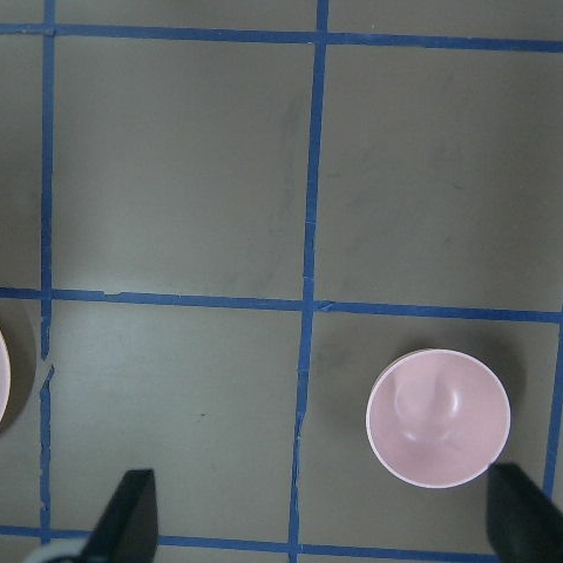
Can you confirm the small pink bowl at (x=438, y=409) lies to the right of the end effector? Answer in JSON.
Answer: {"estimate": true}
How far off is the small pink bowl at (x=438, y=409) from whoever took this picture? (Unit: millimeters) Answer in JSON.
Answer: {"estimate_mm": 508}
